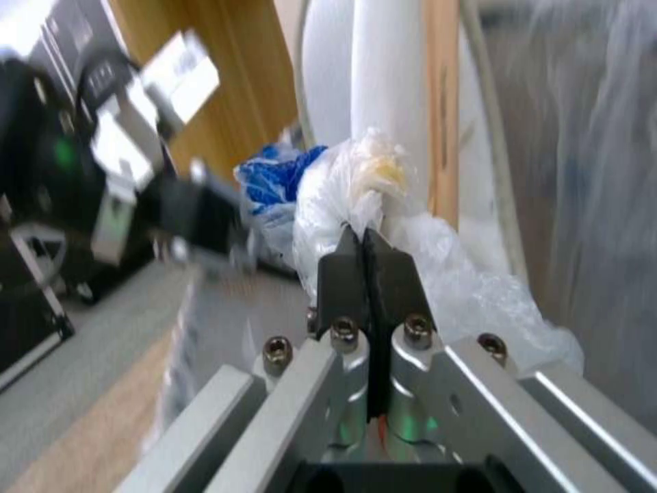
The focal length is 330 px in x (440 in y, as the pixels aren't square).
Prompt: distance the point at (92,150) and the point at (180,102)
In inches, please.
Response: 2.0 inches

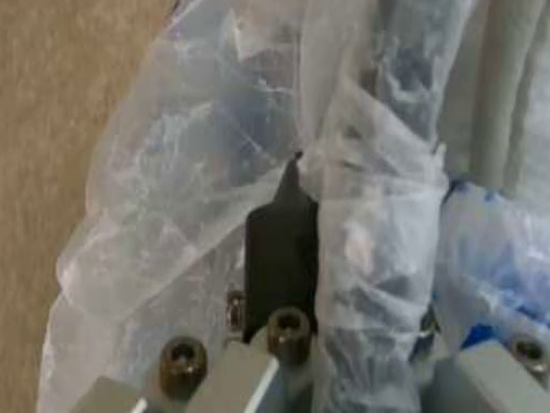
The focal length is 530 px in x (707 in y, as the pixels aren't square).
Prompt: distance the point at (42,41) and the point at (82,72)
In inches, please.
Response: 1.7 inches

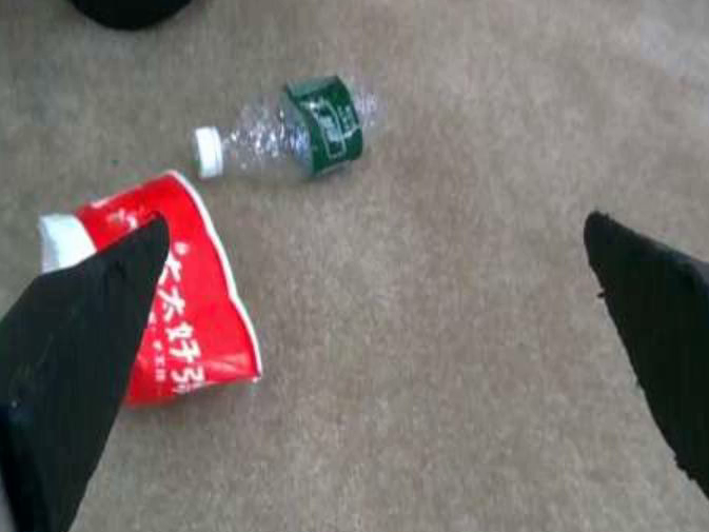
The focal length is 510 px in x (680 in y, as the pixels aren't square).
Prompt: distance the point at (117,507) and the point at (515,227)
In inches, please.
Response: 15.2 inches

